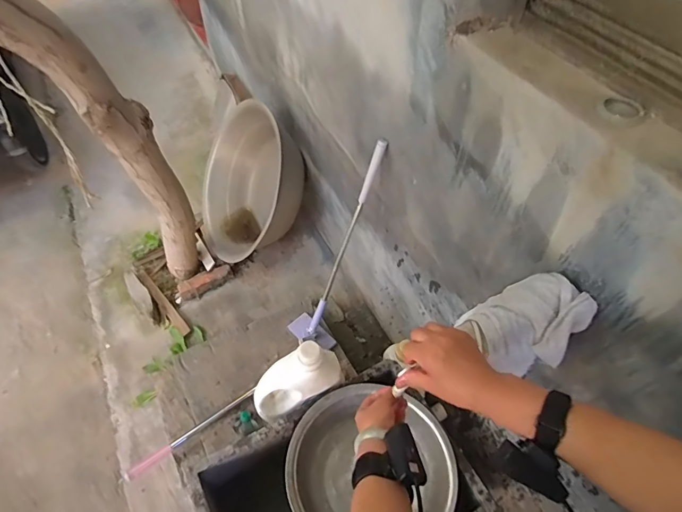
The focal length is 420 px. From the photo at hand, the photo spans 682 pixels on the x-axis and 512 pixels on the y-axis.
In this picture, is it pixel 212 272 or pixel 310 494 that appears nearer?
pixel 310 494

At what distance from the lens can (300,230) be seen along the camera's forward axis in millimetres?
1989

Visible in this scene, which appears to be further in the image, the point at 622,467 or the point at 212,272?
the point at 212,272

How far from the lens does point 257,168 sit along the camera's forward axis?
1.972m

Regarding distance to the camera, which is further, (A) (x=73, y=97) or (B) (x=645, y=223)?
(A) (x=73, y=97)

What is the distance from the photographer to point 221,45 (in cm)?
245.1

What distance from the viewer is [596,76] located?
0.631 metres

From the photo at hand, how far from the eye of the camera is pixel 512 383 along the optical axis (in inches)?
19.21

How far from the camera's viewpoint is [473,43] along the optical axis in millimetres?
695

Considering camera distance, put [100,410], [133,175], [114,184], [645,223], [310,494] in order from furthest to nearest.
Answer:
[114,184] > [100,410] > [133,175] > [310,494] > [645,223]

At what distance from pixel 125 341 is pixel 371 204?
4.084 ft

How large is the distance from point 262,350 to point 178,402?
0.302 metres

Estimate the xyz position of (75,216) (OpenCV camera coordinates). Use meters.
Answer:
(-1.439, -0.211, 2.296)

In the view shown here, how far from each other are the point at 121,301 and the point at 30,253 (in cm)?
71.1

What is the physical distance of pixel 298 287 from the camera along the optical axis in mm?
1811

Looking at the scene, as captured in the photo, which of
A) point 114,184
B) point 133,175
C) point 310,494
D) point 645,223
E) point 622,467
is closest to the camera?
point 622,467

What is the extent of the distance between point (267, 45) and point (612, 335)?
4.986 ft

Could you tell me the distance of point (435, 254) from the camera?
3.481 ft

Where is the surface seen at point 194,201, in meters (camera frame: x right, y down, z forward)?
(-0.782, -0.293, 2.257)

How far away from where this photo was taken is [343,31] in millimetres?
1055

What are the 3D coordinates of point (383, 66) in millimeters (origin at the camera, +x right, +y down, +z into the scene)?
(95, -427, 953)

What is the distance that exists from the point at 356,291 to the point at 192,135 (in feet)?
5.014

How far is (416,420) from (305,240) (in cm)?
105.5
